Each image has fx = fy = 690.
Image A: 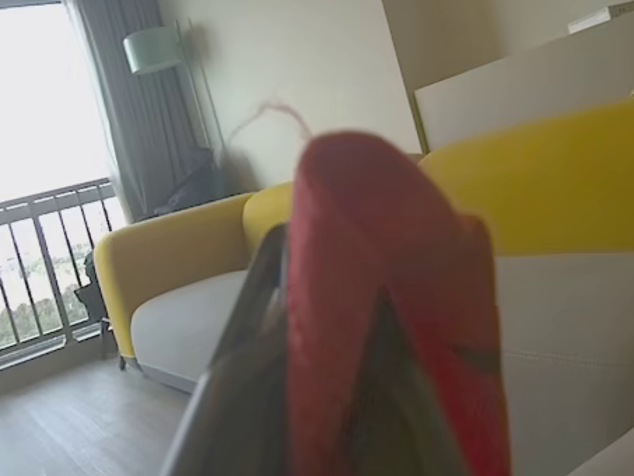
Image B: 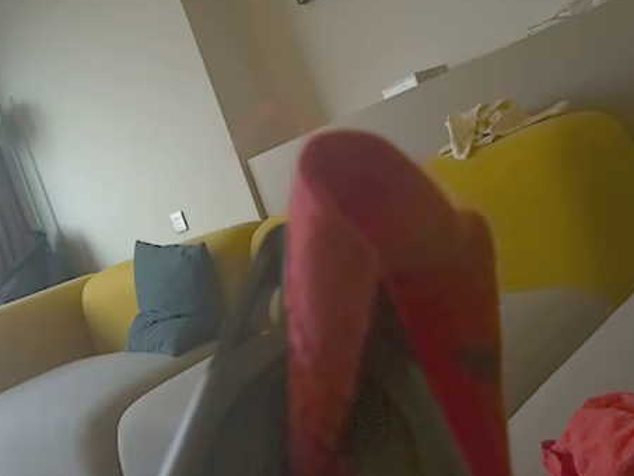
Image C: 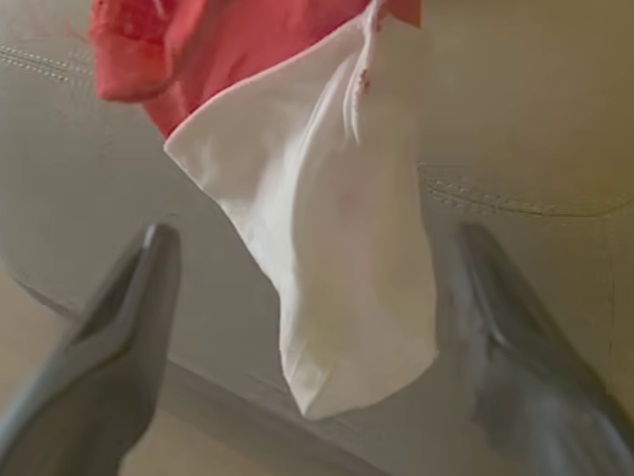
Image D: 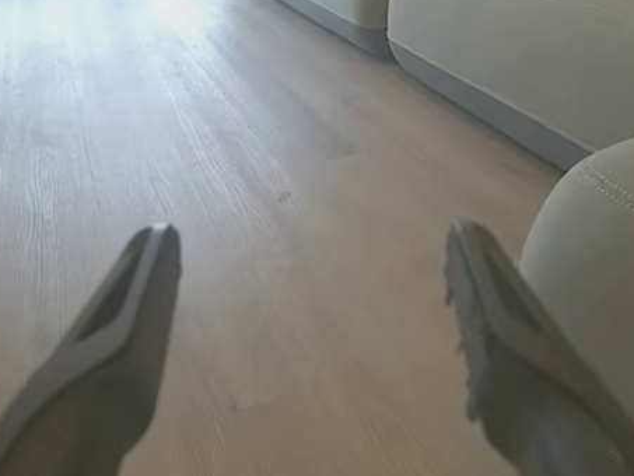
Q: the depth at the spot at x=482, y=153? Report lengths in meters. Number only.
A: 1.36
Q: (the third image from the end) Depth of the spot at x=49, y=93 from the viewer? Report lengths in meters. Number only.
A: 3.03
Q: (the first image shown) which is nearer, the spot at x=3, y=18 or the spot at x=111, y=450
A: spot at x=111, y=450
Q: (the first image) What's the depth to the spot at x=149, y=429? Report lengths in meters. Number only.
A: 2.26
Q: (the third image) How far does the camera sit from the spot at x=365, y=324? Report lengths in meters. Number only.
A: 0.20
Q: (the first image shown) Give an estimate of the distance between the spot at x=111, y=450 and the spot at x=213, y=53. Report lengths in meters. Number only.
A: 1.90
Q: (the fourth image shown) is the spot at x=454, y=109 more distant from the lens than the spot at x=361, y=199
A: Yes.
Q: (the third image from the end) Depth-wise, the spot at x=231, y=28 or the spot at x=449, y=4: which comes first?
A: spot at x=449, y=4
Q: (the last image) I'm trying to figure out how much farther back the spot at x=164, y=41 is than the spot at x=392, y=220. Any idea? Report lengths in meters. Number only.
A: 0.93
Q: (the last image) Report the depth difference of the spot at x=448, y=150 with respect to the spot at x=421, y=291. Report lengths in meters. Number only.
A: 0.38
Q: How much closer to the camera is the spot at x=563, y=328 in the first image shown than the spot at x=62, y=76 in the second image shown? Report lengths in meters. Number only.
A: 1.85
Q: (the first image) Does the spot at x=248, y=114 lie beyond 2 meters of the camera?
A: Yes.
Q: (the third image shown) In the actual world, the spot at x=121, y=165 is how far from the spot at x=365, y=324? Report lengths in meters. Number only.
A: 0.30
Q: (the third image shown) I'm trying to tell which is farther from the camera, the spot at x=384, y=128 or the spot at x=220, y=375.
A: spot at x=220, y=375
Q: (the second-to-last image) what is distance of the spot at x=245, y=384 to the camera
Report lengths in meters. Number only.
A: 0.51
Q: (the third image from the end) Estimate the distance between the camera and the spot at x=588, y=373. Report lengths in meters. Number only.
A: 0.88
